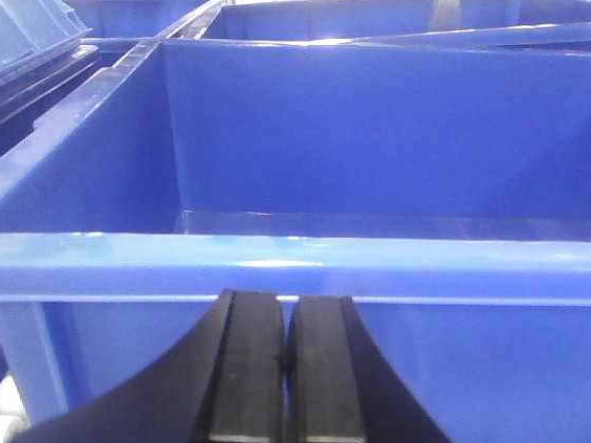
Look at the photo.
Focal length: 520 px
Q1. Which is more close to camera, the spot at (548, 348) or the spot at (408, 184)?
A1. the spot at (548, 348)

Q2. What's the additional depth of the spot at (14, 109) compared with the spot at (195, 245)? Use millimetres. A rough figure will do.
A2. ~257 millimetres

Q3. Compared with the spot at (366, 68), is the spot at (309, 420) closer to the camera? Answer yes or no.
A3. yes

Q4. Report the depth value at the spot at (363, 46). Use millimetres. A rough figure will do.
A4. ~465 millimetres

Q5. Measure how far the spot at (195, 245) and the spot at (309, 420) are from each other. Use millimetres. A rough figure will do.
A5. ~96 millimetres

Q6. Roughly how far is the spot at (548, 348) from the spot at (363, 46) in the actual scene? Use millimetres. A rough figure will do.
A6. ~334 millimetres

